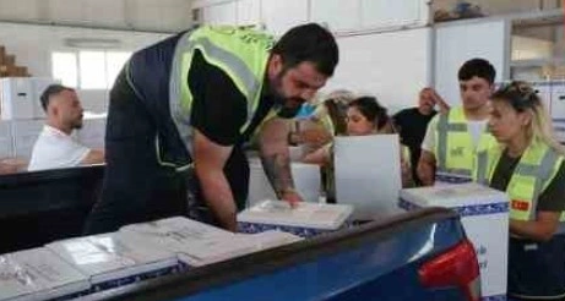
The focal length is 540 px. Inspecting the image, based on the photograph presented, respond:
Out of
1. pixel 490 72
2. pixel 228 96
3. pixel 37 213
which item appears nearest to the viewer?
pixel 228 96

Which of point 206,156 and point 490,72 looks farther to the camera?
point 490,72

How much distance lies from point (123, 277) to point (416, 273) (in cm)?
49

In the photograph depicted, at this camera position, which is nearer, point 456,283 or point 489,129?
point 456,283

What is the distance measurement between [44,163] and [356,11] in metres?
6.80

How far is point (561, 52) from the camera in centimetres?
940

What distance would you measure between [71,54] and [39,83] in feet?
17.5

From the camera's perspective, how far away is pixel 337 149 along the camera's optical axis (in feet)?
6.65

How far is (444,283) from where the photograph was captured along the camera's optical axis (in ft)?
3.28

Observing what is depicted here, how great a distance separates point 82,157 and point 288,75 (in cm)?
183

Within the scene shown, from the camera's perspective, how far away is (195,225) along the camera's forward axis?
119cm

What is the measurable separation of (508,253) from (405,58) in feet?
21.6

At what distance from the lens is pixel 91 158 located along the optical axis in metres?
3.11

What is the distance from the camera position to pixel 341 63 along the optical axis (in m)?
9.18

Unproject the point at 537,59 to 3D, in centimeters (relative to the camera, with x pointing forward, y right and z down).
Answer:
(736, 334, -120)

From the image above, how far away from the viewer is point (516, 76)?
25.1 ft

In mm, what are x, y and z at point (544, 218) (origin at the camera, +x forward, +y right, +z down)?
(2050, 959, 250)

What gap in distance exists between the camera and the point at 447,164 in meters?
3.23

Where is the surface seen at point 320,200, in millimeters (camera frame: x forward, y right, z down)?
(2414, 167, 220)

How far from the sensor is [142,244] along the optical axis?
41.0 inches

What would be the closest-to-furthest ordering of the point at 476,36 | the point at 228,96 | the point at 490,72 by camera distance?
the point at 228,96 → the point at 490,72 → the point at 476,36

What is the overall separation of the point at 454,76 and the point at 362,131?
4.94 meters
